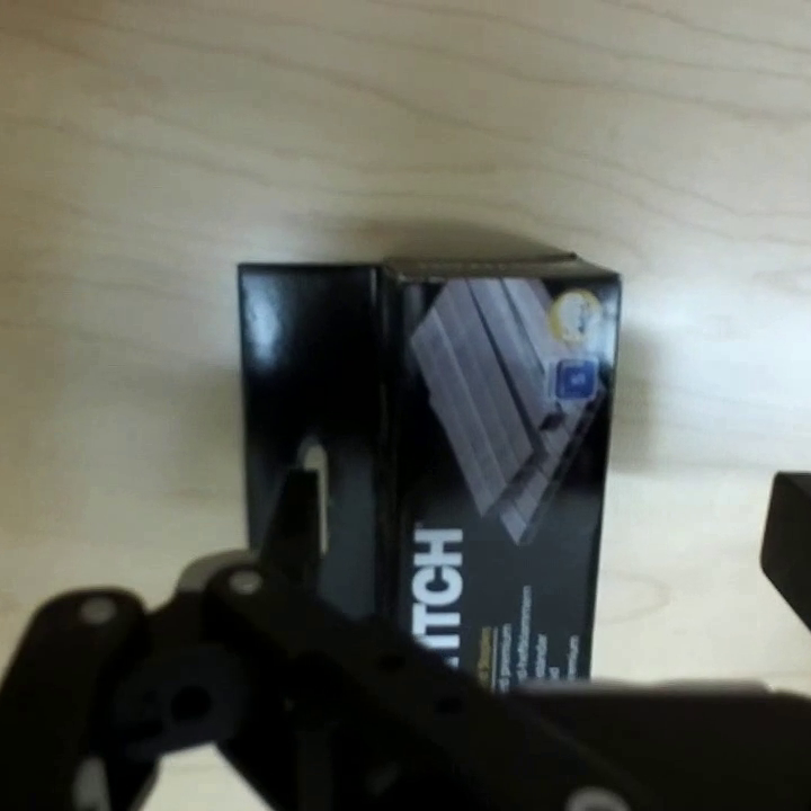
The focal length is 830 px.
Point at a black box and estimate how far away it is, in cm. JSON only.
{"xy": [430, 364], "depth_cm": 14.7}
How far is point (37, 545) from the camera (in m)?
0.19
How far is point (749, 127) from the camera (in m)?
0.17
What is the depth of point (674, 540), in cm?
20.1
